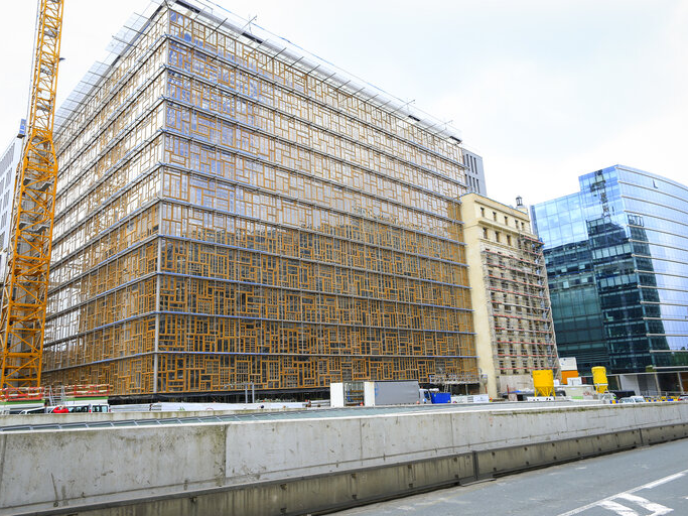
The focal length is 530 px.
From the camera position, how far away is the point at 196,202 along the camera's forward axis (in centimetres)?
4602

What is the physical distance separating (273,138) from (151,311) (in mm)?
21861

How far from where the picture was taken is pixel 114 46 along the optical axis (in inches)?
2138

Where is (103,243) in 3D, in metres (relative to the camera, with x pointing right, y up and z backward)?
(-24.13, 1.47, -52.33)

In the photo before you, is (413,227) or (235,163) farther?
(413,227)

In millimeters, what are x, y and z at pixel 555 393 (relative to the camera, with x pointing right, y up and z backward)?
(22824, -14626, -57905)

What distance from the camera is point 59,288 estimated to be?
60.1 meters

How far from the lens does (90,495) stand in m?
8.12

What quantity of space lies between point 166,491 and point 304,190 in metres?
47.8

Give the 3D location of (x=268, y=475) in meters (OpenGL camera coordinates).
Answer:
(-1.43, -4.10, -9.97)

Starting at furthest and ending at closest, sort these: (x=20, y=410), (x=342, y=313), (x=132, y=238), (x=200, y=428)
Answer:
1. (x=342, y=313)
2. (x=132, y=238)
3. (x=20, y=410)
4. (x=200, y=428)

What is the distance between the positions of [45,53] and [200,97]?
68.6ft

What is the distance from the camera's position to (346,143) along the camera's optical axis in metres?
61.5

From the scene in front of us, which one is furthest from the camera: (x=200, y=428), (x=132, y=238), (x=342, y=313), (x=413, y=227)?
(x=413, y=227)

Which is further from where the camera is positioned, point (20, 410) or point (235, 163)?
point (235, 163)

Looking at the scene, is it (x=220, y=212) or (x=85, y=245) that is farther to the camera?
(x=85, y=245)

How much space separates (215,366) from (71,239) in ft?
92.6

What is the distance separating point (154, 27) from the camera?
49.7 meters

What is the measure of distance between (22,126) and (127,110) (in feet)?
101

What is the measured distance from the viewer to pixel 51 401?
134 ft

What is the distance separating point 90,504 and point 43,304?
172 ft

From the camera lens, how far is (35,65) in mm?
55643

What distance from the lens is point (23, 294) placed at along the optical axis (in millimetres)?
61861
